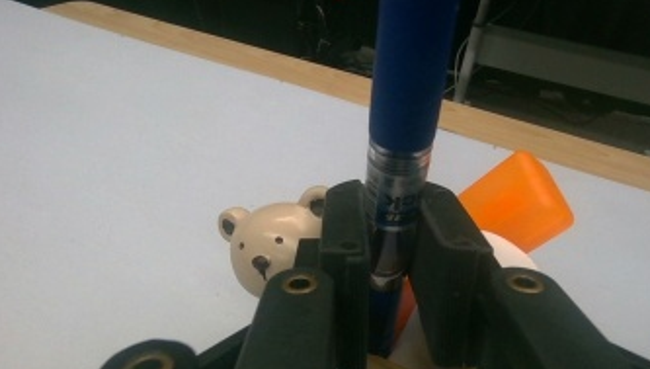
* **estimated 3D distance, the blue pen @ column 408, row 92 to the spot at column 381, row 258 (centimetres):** 3
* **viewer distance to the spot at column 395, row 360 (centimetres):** 9
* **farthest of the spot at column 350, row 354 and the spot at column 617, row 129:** spot at column 617, row 129
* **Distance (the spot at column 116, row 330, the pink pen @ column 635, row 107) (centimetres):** not in this picture
